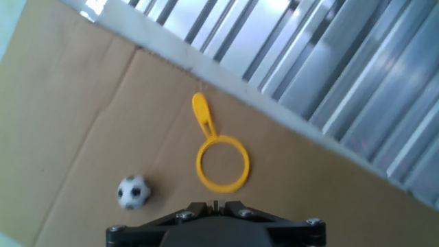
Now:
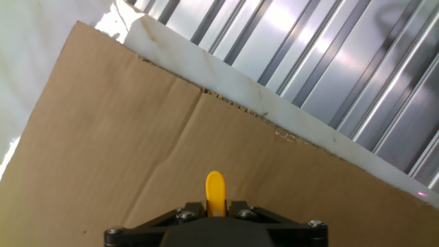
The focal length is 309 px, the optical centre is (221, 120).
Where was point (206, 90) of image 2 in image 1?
[140, 48]
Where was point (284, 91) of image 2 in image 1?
[206, 49]
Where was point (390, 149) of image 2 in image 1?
[292, 97]
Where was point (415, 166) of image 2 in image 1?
[315, 112]
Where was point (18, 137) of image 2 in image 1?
out of view
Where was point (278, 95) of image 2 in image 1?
[201, 52]
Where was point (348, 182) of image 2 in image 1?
[256, 124]
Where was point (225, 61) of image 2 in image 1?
[158, 21]
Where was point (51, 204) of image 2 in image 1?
[16, 144]
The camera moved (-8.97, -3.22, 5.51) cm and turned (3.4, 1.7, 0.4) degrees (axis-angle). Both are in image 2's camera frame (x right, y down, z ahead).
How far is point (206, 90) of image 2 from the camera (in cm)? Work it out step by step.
In image 1: (140, 48)
Lens distortion: small
Without the rotation = (140, 48) rotated by (-3.4, -1.7, -0.4) degrees = (131, 67)
Parallax in x = 131 - 206 = -75 px
Pixels from centre = 131 - 221 = -90 px
Depth = (focal length × move right - pixels from centre × move ahead) / parallax = (309 × (-8.97) - (-90) × 5.51) / (-75) = (-2771.73 - (-495.9)) / (-75) = -2275.83 / (-75) = 30.3 cm
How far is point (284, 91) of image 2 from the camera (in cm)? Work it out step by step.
In image 1: (206, 49)
Lens distortion: small
Without the rotation = (206, 49) rotated by (-3.4, -1.7, -0.4) degrees = (197, 68)
Parallax in x = 197 - 284 = -87 px
Pixels from centre = 197 - 221 = -24 px
Depth = (focal length × move right - pixels from centre × move ahead) / parallax = (309 × (-8.97) - (-24) × 5.51) / (-87) = (-2771.73 - (-132.24)) / (-87) = -2639.49 / (-87) = 30.3 cm
